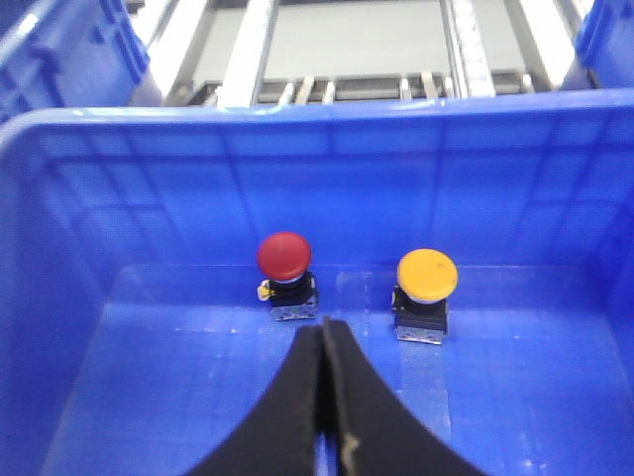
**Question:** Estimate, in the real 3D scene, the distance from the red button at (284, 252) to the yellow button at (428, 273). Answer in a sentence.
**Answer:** It comes to 9.6 cm.

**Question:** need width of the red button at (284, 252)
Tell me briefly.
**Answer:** About 3.6 cm, judging by the image.

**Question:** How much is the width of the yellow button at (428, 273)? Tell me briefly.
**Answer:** Probably around 3.7 cm.

